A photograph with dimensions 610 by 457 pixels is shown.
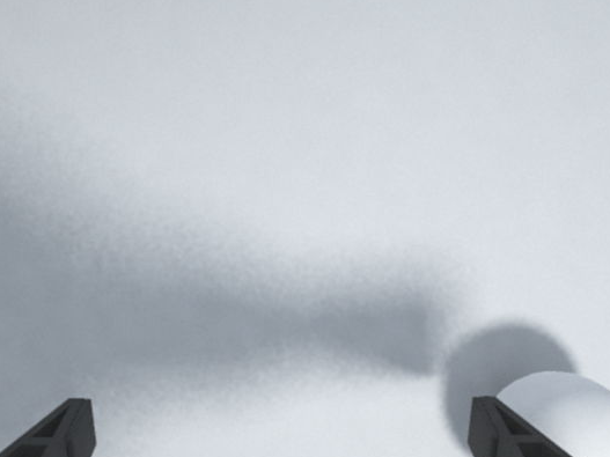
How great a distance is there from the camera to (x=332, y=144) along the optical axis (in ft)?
0.597

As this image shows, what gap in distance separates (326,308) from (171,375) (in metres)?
0.050

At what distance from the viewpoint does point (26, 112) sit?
0.169 meters

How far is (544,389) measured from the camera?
0.549 ft

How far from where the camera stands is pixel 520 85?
188 mm

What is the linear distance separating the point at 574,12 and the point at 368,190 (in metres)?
0.083

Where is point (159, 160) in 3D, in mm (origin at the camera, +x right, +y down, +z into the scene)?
(-42, -20, 175)

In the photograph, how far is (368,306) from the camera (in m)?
0.187

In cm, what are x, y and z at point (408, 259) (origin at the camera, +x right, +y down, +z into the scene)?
(3.1, 0.9, 18.7)

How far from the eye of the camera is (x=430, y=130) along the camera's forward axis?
186 millimetres

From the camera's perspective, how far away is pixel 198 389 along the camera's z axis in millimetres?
181

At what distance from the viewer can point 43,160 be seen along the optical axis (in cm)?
17.1

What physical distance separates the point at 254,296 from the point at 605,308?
11.0 centimetres
